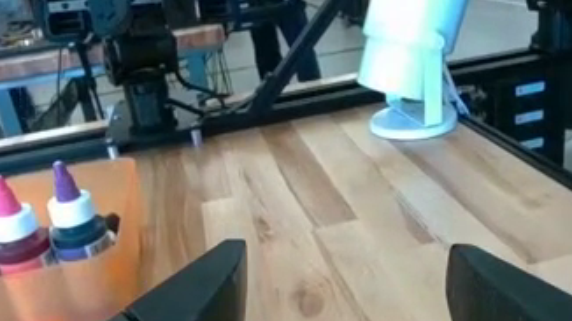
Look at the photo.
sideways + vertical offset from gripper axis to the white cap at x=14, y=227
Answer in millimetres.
left 192 mm, down 96 mm

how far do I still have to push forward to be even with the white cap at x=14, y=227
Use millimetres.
223 mm

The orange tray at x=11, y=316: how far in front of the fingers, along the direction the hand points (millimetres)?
210 mm

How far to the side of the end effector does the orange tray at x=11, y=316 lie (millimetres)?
left 198 mm

